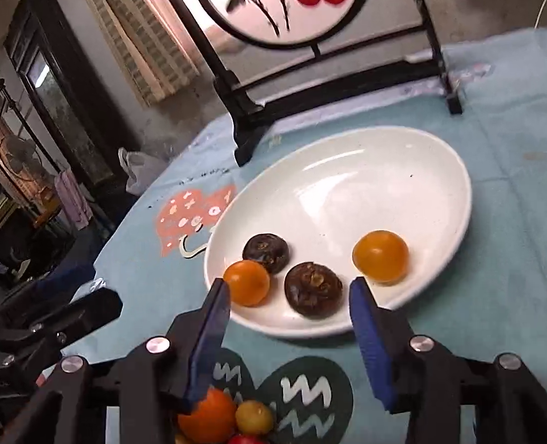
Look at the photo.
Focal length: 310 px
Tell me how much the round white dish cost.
The photo can't show what the dish cost.

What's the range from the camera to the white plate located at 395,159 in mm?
304 mm

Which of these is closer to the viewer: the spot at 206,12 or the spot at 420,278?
The spot at 420,278

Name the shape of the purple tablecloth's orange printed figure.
The tablecloth is blue-green, not purple.

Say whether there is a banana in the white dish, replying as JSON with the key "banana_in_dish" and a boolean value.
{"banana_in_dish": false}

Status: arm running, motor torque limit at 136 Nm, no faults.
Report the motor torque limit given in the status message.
136 Nm

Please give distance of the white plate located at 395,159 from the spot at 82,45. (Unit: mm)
1739 mm

